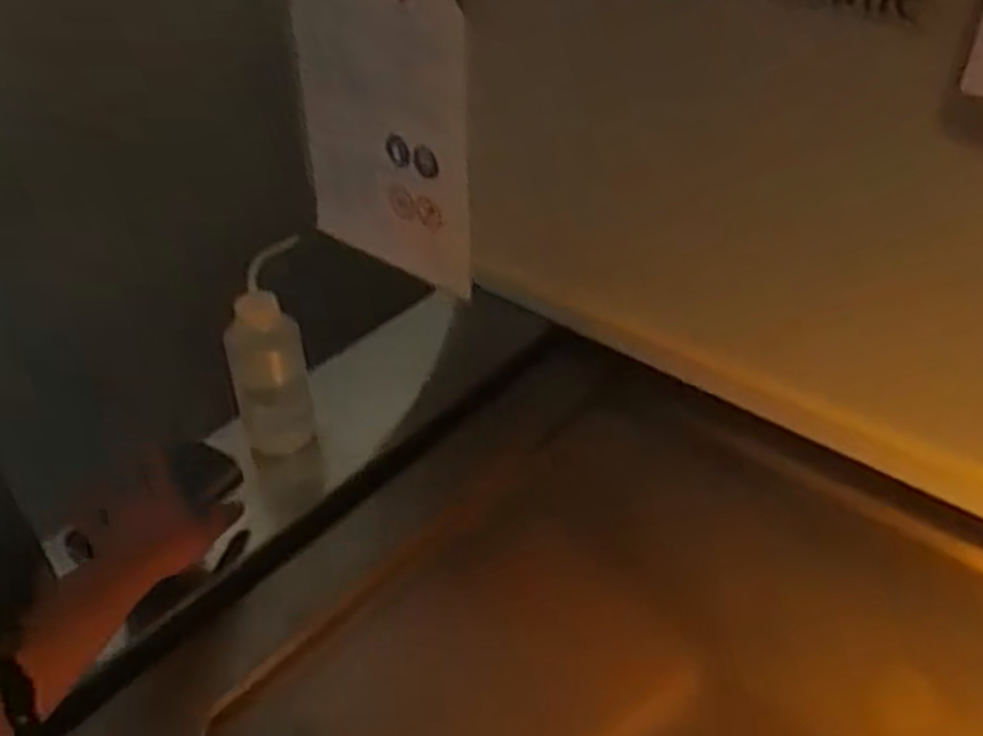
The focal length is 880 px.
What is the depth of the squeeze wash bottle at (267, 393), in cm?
86.9
